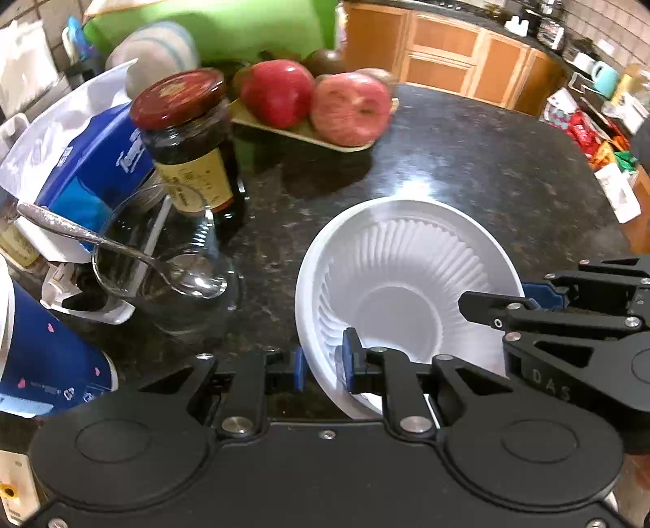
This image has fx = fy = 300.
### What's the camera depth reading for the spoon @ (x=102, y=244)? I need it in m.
0.145 meters.

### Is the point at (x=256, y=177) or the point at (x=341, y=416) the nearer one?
The point at (x=341, y=416).

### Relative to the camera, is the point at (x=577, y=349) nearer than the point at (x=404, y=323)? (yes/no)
Yes.

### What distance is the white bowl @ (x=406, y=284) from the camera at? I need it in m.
0.186 meters.

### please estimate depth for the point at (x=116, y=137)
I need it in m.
0.179 meters.

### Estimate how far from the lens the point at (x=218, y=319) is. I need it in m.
0.204 meters.

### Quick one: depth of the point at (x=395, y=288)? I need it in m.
0.187 meters.

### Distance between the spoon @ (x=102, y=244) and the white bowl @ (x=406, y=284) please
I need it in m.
0.192 meters.

